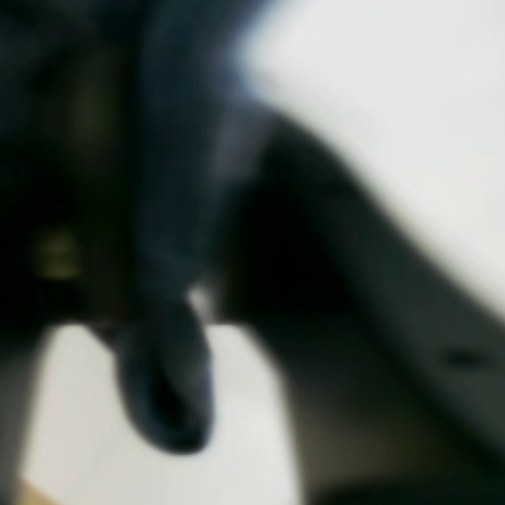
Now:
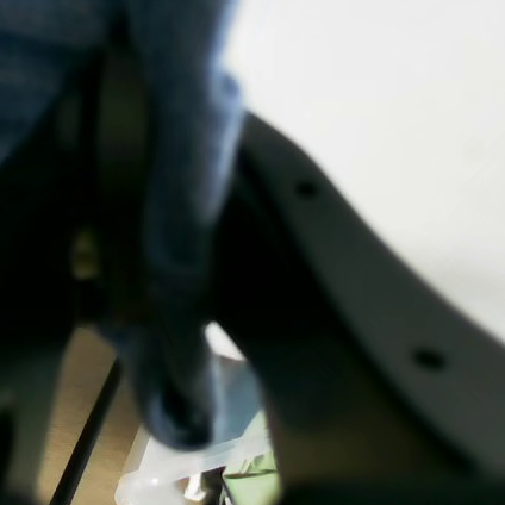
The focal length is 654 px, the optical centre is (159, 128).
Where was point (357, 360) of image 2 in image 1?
on the gripper
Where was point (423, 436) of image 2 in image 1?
on the gripper
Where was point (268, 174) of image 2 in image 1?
on the gripper
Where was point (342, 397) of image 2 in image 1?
on the gripper
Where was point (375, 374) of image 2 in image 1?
on the gripper
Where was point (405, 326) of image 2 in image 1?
on the gripper
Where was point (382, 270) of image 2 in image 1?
on the gripper
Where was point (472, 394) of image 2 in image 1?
on the gripper
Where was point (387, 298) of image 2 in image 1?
on the gripper
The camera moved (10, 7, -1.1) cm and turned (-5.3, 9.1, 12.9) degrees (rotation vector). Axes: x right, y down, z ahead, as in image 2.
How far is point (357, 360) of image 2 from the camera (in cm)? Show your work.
In image 1: it moves with the camera, so can't triangulate
Estimated depth ≈ 5.9 cm
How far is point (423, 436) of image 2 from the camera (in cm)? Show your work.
In image 1: it moves with the camera, so can't triangulate
Estimated depth ≈ 5.1 cm
